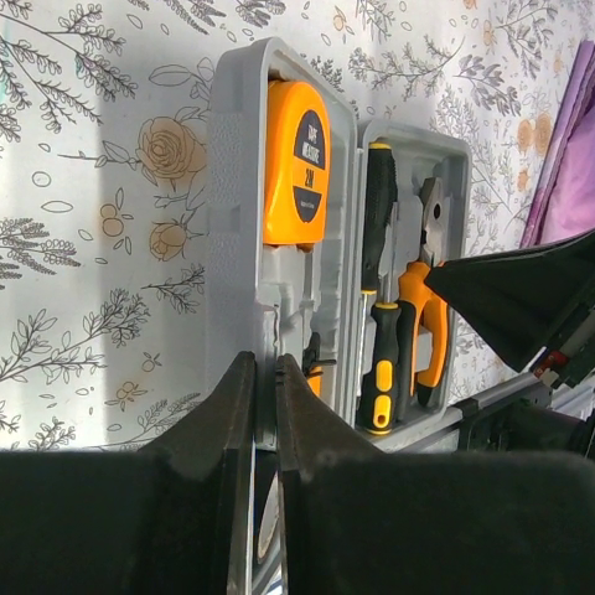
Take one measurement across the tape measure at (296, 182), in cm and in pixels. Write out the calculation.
Actual size ~ 5.4 cm
Endpoints: (295, 243), (300, 82)
Size in the image = sqrt((300 - 295)**2 + (243 - 82)**2) = 161 px
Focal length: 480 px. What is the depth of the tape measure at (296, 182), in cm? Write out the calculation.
Depth = focal length * actual size / size in the image = 480 * 5.4 / 161 = 16.1 cm
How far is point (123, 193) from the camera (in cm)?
19.9
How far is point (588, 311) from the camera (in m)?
0.228
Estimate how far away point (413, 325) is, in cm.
31.4
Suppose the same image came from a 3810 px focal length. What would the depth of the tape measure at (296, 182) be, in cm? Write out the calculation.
Depth = focal length * actual size / size in the image = 3810 * 5.4 / 161 = 127.8 cm
